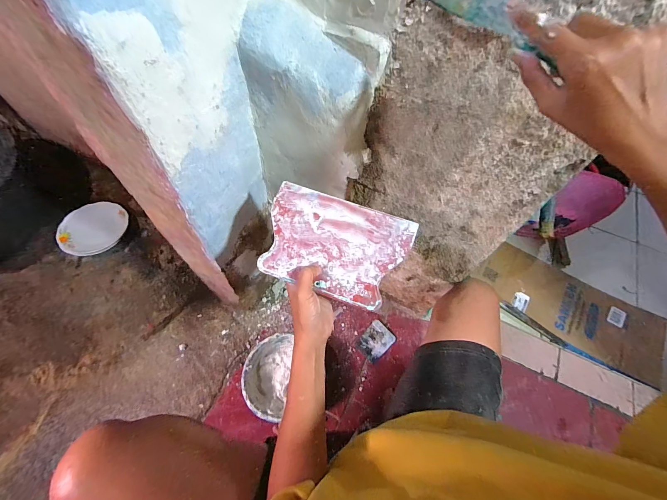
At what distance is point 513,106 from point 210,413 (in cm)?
84.5

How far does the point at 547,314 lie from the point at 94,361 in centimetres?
142.4

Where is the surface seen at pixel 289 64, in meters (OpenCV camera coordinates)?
(-0.056, -0.236, 0.382)

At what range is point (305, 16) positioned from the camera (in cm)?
36.5

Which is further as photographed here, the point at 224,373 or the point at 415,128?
the point at 224,373

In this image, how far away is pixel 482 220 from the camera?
506mm

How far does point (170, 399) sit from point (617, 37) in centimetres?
94.5

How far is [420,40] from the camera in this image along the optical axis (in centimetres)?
34.1

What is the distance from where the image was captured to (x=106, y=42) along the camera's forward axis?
0.808ft

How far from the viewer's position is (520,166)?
40.3 cm

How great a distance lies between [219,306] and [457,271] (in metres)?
0.645

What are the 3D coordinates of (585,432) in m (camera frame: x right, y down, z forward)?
(0.620, 0.447, 0.735)

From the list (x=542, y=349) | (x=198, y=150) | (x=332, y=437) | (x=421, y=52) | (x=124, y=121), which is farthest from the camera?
(x=542, y=349)

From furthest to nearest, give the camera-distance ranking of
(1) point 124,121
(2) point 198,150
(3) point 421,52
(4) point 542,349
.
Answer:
(4) point 542,349, (2) point 198,150, (3) point 421,52, (1) point 124,121

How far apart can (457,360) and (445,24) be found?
0.532m

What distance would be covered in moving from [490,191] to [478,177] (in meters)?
0.031

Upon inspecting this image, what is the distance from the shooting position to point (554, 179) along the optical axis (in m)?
0.399

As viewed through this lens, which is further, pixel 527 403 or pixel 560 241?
pixel 560 241

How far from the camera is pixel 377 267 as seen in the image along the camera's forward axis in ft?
1.364

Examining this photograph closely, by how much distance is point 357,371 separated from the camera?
81.0 cm

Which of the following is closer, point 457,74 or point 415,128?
point 457,74

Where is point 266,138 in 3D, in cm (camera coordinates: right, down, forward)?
(-11.2, -18.8, 50.2)

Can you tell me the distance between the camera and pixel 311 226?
435 mm
